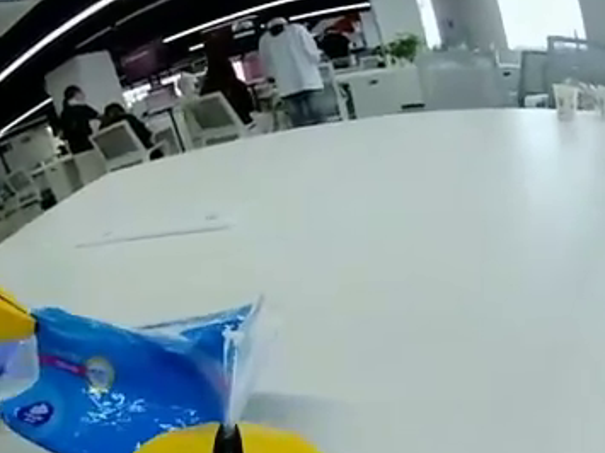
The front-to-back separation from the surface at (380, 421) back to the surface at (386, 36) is 4.7 m.
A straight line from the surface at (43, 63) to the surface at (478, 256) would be 6.4 m long.
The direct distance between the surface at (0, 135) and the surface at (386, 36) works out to 6.2 m.
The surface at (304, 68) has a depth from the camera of 2.5 m.
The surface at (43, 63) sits 4.3 m from the camera.
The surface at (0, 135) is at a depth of 4.1 m.
